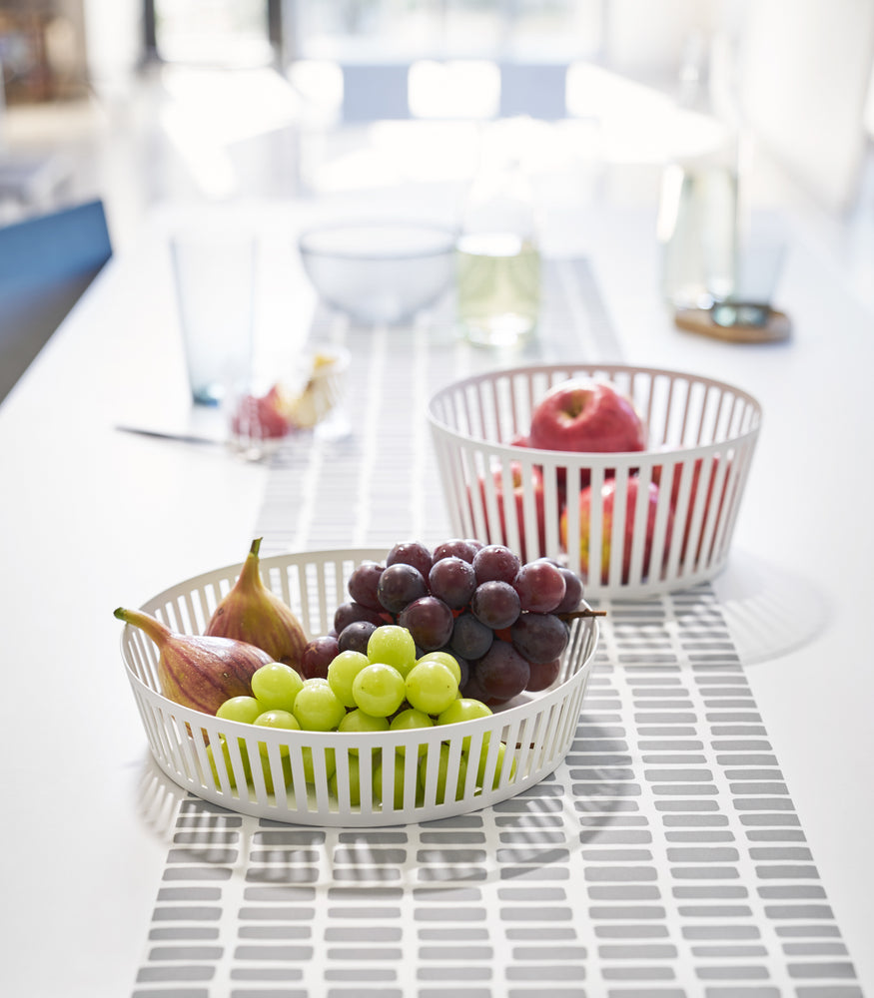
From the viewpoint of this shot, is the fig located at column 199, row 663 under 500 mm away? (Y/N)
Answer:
N
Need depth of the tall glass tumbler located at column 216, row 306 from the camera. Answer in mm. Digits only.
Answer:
1639
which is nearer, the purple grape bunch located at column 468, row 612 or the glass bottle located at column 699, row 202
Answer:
purple grape bunch
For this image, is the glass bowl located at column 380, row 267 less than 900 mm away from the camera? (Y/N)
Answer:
N
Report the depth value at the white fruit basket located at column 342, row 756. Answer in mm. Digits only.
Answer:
1020
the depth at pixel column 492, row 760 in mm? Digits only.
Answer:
1042
